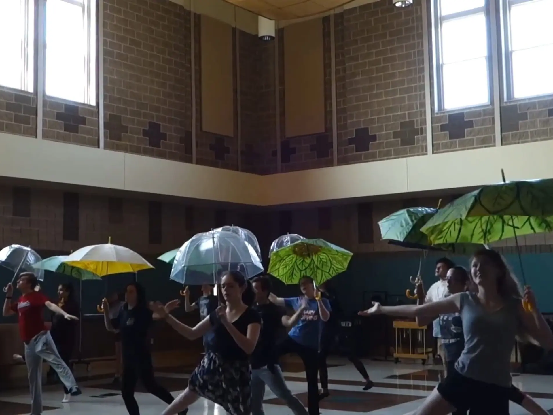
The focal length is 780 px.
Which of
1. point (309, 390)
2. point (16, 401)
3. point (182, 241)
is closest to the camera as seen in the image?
point (309, 390)

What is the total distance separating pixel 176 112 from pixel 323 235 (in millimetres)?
4233

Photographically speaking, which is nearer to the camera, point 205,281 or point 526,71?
point 205,281

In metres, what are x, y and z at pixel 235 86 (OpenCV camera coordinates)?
(-0.92, -2.72, 17.41)

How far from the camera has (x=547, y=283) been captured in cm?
1487

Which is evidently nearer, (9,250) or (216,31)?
(9,250)

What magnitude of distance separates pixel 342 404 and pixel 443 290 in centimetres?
264

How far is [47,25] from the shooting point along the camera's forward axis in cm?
1409

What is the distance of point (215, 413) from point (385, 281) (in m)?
8.33

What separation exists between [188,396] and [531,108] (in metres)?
11.0

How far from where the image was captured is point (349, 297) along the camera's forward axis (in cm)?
1727

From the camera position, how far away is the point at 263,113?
1777 cm

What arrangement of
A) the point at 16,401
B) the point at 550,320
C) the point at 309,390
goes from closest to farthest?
the point at 309,390 < the point at 16,401 < the point at 550,320

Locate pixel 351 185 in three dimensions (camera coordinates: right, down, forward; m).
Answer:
(1.52, -0.44, 15.86)

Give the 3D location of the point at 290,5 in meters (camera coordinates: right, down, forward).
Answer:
(0.25, -3.64, 14.07)

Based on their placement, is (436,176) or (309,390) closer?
(309,390)

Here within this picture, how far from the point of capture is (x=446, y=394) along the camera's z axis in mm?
4385

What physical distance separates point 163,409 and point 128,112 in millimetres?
7305

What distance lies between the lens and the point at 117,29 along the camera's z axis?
15013 mm

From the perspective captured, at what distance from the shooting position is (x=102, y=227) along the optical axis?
49.0ft

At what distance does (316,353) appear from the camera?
25.6 feet

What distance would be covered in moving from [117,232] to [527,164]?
778cm

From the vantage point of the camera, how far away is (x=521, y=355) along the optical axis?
13.7m
